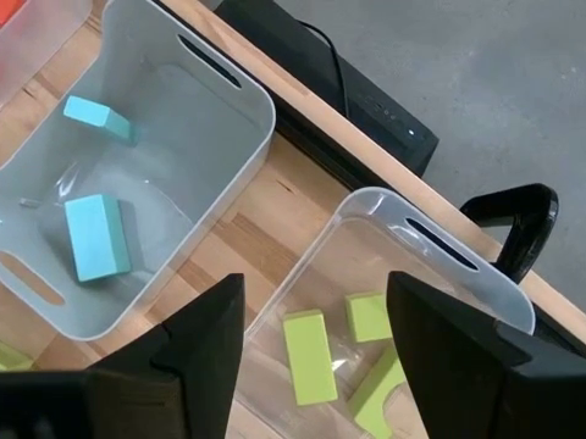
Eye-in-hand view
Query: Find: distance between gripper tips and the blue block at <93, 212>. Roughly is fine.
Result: 9 inches.
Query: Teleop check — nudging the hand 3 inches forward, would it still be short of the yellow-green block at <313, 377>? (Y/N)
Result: Y.
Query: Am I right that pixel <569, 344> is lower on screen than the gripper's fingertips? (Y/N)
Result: Y.
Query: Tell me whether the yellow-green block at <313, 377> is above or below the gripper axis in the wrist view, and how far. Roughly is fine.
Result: 6 inches down.
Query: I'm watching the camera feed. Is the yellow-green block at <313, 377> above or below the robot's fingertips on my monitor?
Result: Below.
